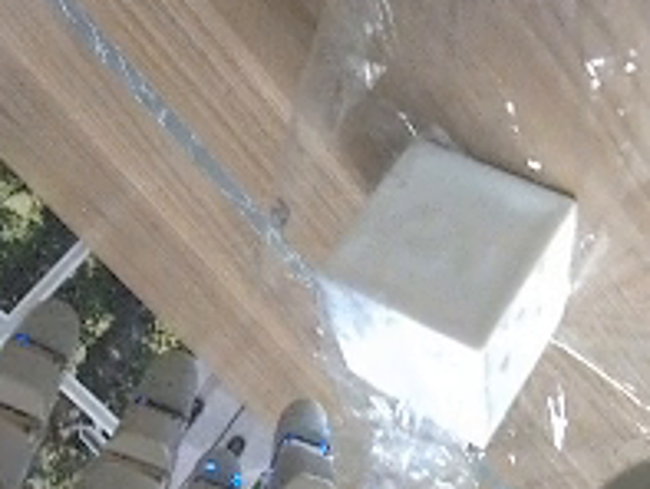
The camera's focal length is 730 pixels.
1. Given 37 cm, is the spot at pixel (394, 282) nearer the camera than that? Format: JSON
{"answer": true}
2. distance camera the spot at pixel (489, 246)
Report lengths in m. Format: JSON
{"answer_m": 0.202}
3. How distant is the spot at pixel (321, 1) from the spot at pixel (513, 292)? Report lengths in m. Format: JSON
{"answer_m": 0.093}
